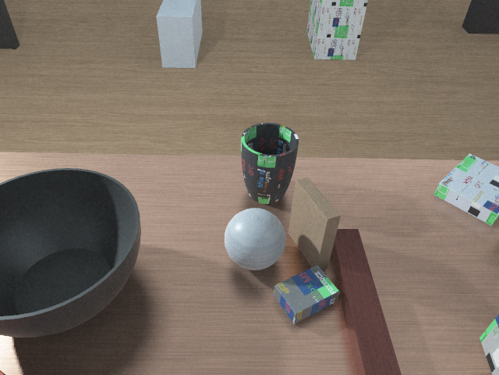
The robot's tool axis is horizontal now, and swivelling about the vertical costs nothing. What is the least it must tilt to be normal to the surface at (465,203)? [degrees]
0
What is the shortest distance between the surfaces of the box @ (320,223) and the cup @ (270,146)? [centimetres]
4.3
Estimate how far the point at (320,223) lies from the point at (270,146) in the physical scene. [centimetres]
16.0
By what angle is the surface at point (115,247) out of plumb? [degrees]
39
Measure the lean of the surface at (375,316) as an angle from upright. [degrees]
90
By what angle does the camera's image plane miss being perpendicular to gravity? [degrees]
48
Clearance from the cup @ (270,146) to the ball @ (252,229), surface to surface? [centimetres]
4.8
